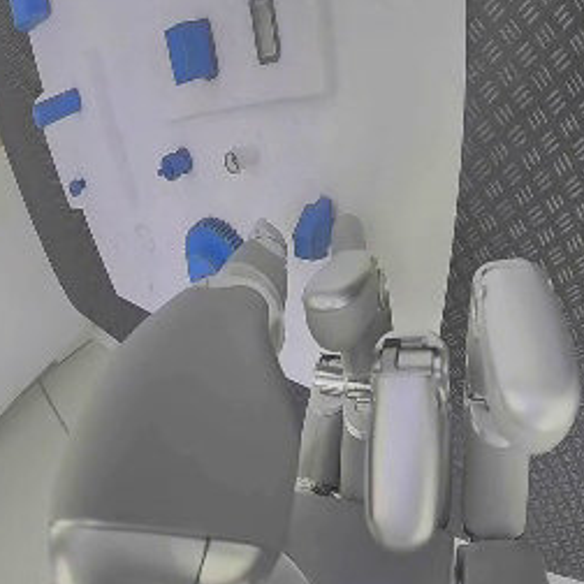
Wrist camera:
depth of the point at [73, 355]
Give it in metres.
1.495 metres
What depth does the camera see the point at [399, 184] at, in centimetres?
12.7 centimetres
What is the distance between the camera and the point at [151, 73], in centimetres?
16.4 centimetres
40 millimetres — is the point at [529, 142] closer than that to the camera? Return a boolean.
false
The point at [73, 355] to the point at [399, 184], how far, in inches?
74.6 inches
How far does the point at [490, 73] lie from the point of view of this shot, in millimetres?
91 millimetres
